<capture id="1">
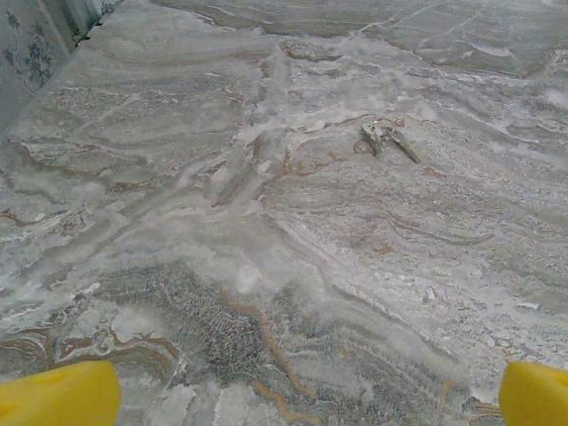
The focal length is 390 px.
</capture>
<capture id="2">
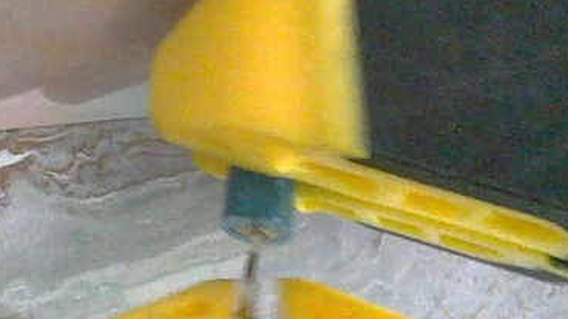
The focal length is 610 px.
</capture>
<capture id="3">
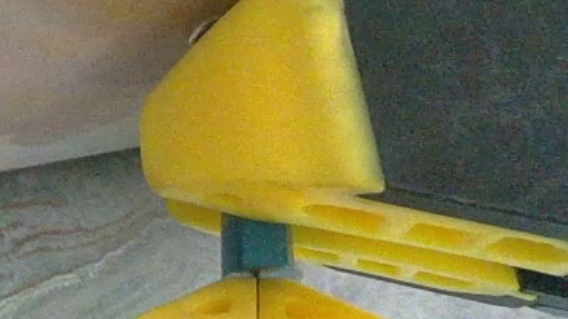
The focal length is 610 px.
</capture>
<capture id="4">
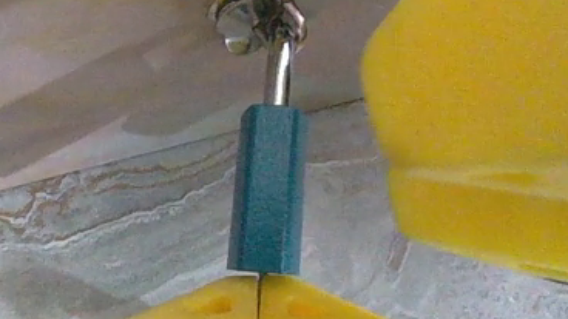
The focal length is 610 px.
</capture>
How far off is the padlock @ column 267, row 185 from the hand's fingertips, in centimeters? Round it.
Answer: 2 centimeters.
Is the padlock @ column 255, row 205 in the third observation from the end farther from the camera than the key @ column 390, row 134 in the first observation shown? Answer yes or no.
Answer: No.
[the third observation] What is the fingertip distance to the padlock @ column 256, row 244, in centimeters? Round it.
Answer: 1 centimeter.
